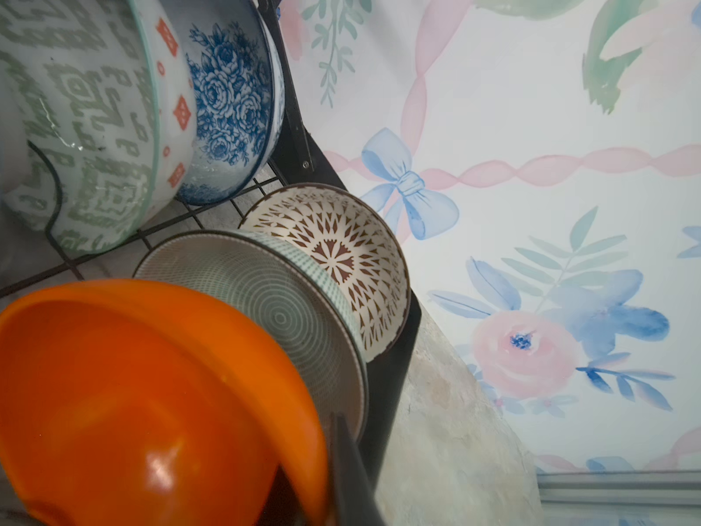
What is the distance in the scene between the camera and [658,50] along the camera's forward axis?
0.274 meters

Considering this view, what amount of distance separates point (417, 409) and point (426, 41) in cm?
35.6

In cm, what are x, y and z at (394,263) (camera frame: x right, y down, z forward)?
(2.4, 0.0, 17.7)

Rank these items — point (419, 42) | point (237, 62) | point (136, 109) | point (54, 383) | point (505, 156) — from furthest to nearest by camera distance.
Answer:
point (505, 156) → point (419, 42) → point (237, 62) → point (136, 109) → point (54, 383)

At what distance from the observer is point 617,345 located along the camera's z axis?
39.3 cm

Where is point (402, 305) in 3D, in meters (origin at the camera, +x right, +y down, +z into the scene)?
(0.028, 0.023, 0.173)

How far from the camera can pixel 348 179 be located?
39.3 cm

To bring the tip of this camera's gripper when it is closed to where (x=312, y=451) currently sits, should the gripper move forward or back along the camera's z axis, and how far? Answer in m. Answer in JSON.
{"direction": "back", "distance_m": 0.028}

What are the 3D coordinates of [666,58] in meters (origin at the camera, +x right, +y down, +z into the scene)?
(0.257, -0.158, 0.275)

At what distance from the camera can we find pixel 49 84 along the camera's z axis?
0.424 ft

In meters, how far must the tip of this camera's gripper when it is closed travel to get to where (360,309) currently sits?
0.122

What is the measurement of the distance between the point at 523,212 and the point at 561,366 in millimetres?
214

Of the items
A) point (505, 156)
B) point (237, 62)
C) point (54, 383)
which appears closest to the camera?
point (54, 383)

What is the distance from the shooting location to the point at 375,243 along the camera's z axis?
191 mm

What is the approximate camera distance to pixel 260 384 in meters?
0.063

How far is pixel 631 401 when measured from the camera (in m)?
0.420

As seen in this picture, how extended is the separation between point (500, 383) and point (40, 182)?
54.5 cm

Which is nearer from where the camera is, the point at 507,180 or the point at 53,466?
the point at 53,466

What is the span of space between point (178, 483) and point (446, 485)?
0.285 m

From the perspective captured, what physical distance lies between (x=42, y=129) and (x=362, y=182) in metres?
0.311

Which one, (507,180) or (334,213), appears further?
(507,180)

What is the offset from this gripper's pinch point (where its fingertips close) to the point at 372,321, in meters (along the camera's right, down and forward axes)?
(0.025, -0.014, 0.107)

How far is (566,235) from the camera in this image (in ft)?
1.163

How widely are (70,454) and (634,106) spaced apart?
0.449 metres

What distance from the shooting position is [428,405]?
1.121ft

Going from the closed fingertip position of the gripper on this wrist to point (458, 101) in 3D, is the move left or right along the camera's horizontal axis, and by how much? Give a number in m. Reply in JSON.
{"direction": "right", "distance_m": 0.122}

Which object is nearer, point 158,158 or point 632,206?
point 158,158
